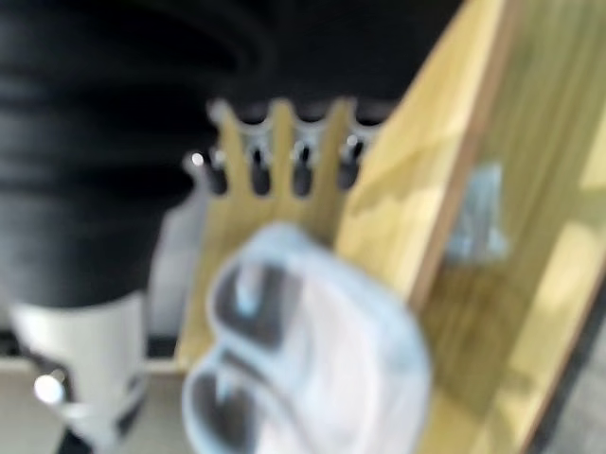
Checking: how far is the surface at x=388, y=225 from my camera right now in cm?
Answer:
22.8 cm
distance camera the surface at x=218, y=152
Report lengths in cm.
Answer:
13.6 cm
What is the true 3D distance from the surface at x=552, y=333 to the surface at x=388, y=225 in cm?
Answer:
20.3 cm
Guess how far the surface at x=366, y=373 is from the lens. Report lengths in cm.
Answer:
19.1 cm
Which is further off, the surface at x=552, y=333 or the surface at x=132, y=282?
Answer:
the surface at x=552, y=333
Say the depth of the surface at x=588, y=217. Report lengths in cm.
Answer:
26.7 cm
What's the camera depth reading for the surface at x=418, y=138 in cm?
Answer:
21.3 cm
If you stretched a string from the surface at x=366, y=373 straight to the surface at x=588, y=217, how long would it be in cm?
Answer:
25.5 cm
